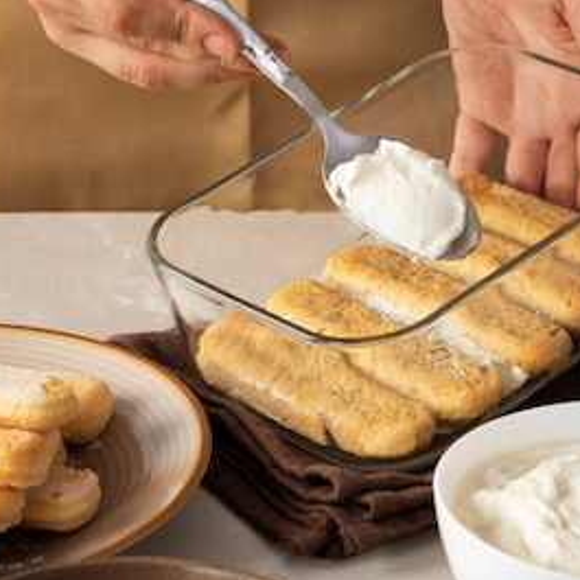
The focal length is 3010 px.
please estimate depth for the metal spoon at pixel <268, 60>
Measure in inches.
45.3 in

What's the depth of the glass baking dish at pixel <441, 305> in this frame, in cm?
109.8 cm

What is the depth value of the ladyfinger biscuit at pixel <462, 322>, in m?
1.069 m

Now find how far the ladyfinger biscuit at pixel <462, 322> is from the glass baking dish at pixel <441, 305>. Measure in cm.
3.1 cm

